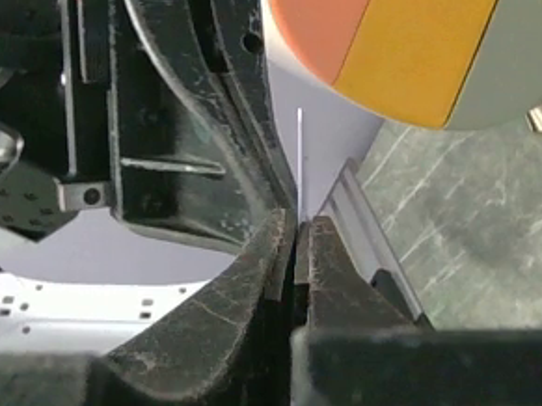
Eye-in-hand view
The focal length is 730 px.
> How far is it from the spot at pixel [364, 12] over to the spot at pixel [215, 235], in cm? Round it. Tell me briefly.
The distance is about 25 cm.
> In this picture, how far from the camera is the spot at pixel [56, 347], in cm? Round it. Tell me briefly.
Looks like 53 cm.
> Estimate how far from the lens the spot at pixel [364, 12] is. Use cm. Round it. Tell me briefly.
43 cm.
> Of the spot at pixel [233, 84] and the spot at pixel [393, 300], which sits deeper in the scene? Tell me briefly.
The spot at pixel [393, 300], by depth.
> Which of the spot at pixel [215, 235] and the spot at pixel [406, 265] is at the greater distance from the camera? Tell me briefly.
That's the spot at pixel [406, 265].
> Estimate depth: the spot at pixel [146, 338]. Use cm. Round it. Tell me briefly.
About 9 cm from the camera.
